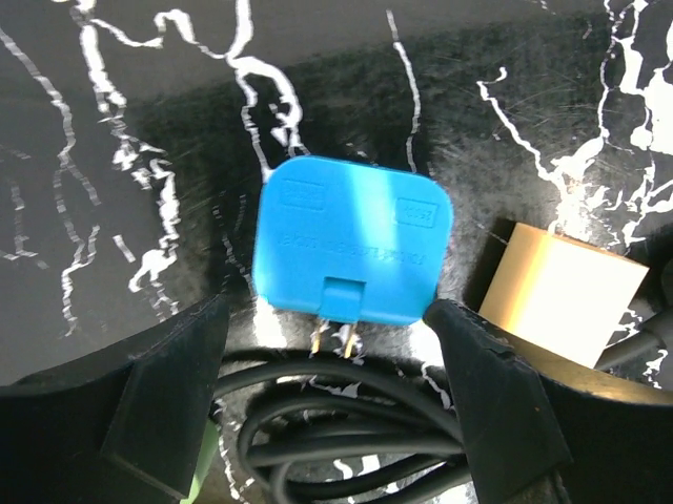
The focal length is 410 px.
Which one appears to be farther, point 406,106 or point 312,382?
point 312,382

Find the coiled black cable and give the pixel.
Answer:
(347, 431)

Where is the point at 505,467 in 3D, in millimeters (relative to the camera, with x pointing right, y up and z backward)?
(37, -48, -91)

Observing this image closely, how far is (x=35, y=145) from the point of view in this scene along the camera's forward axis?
144 mm

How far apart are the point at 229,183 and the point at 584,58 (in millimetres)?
131

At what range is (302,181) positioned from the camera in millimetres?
128

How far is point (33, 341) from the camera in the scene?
0.543ft

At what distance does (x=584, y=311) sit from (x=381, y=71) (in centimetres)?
10.7

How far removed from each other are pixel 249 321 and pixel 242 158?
64 millimetres

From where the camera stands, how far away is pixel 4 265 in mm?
156

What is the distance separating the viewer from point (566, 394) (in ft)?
0.224

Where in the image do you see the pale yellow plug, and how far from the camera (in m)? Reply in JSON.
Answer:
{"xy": [563, 295], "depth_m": 0.137}

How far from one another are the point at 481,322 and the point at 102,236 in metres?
0.138

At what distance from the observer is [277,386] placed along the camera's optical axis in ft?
0.570

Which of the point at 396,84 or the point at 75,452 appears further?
the point at 396,84

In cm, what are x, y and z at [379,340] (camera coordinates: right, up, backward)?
(1.7, -3.5, -16.9)

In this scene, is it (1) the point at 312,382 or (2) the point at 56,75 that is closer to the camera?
(2) the point at 56,75

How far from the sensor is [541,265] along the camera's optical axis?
0.440 ft

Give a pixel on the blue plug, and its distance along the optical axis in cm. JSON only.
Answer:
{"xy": [352, 247], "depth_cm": 13.3}

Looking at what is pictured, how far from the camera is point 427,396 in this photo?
165 millimetres
